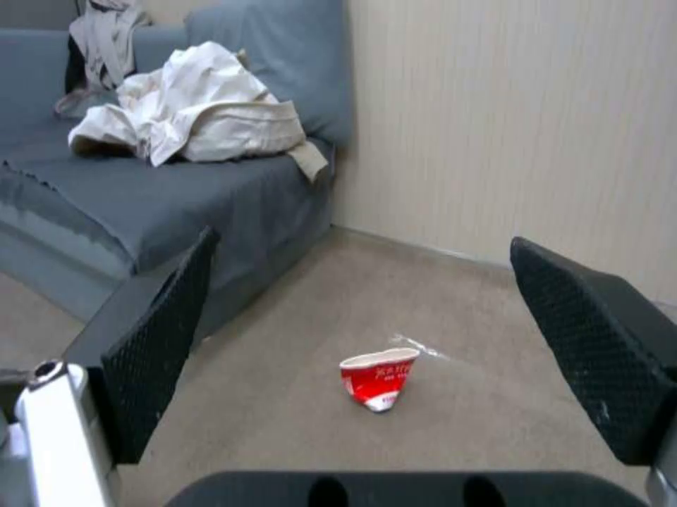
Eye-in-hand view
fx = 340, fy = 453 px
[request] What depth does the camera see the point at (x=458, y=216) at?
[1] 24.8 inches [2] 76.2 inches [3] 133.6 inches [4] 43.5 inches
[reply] 4
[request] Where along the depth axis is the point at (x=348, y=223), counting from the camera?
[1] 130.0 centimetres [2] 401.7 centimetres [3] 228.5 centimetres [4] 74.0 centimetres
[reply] 1
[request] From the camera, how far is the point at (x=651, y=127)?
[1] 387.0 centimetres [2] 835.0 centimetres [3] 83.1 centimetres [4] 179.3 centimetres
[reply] 3
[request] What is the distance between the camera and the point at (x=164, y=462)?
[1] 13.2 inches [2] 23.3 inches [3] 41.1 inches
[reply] 2
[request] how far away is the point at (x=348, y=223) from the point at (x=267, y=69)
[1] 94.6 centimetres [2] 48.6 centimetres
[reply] 2
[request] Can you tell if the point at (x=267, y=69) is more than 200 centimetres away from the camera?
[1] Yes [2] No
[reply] 2
